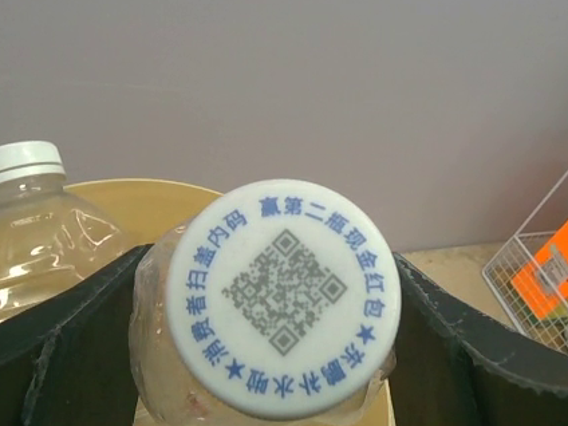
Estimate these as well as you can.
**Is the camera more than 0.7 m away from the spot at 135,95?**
No.

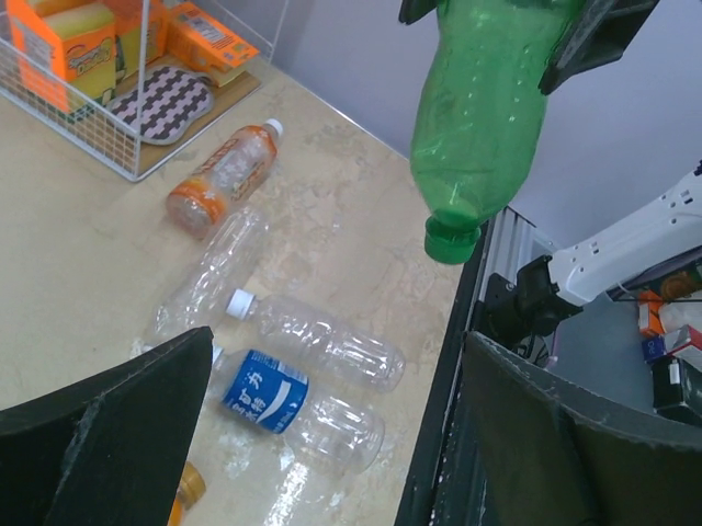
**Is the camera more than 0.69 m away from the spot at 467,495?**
No.

